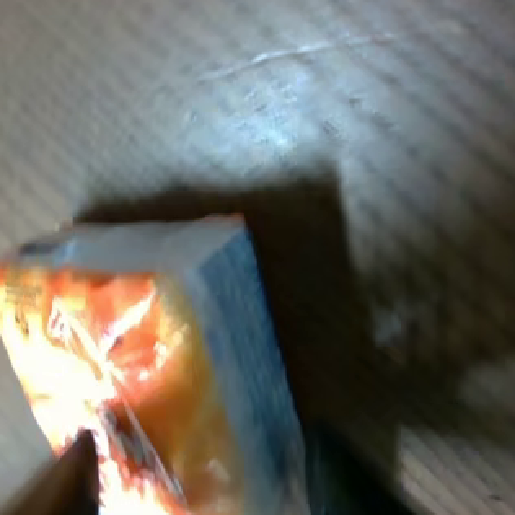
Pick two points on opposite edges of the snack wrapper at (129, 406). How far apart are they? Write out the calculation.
Real size ≈ 4.9 cm
Edge pixels: (42, 429), (282, 366)
Apparent size = √((282 - 42)² + (429 - 366)²) = 248 px
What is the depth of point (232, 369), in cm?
8.5
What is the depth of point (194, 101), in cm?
8.8
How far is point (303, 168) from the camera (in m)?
0.08
